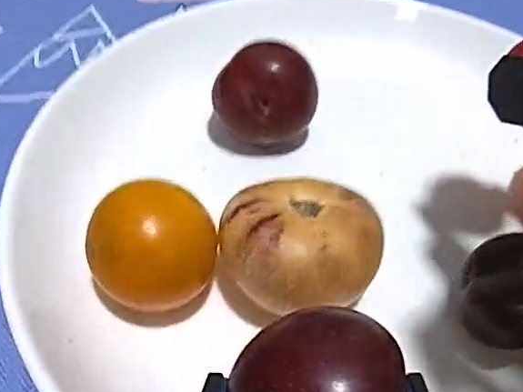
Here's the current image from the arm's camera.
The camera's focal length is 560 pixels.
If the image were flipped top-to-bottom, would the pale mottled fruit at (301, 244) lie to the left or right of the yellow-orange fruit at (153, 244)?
Right
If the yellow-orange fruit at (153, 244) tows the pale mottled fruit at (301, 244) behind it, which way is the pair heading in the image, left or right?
Left
